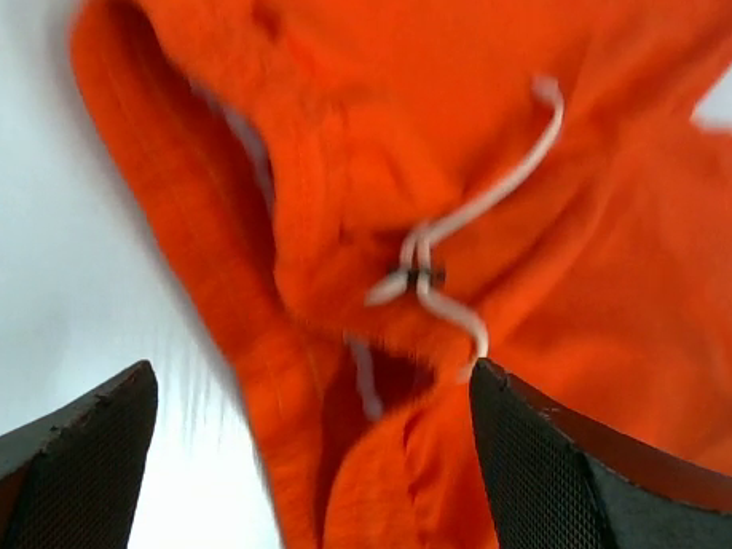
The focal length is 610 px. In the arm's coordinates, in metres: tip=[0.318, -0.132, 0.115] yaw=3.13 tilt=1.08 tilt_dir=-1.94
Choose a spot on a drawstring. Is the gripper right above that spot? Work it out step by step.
Drawstring: pixel (413, 270)
Going straight down, the gripper lands at: (168, 367)
Error right in the image ≈ 0.089 m
Error up in the image ≈ 0.039 m
Image right, in the arm's axes = (cos(yaw), sin(yaw)) = (cos(3.13), sin(3.13)) = (-1.000, 0.012)
Image up, in the arm's axes = (-sin(yaw), cos(yaw)) = (-0.012, -1.000)
Move = error right · image right + error up · image up = 0.089 · (-1.000, 0.012) + 0.039 · (-0.012, -1.000) = (-0.089, -0.038) m
Target = tip + move = (0.318, -0.132) + (-0.089, -0.038) = (0.229, -0.170) m
Distance to move = √((-0.089)² + (-0.038)²) = 0.097 m
Lined up (within 0.02 m)? 0.097 ≥ 0.02, so no
